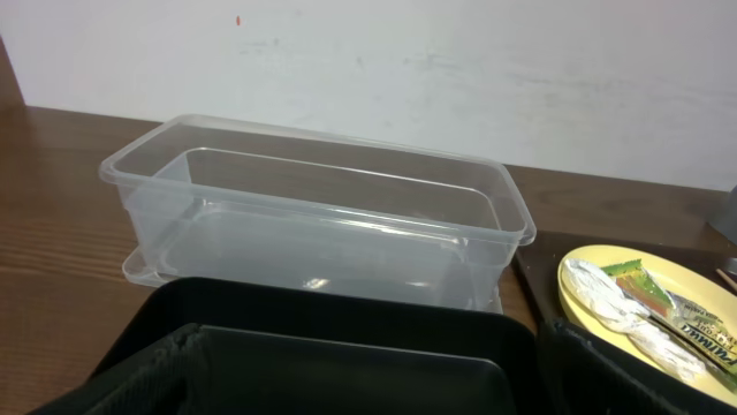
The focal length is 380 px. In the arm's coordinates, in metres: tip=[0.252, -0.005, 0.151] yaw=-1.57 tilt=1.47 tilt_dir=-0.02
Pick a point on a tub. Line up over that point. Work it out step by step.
Tub: pixel (323, 219)
Where the gripper would land: below the picture
Gap right in the picture ~ -0.023 m
Gap up in the picture ~ 0.153 m
Picture right, in the arm's axes = (cos(yaw), sin(yaw)) = (cos(-1.57), sin(-1.57)) = (0.001, -1.000)
Picture up, in the arm's axes = (-sin(yaw), cos(yaw)) = (1.000, 0.001)
Move = gap right * picture right + gap up * picture up = -0.023 * (0.001, -1.000) + 0.153 * (1.000, 0.001) = (0.153, 0.023) m
Target = tip + move = (0.252, -0.005) + (0.153, 0.023) = (0.405, 0.018) m
Length of the move = sqrt(0.153**2 + 0.023**2) = 0.155 m
Already lined up (within 0.02 m)? 0.155 >= 0.02, so no
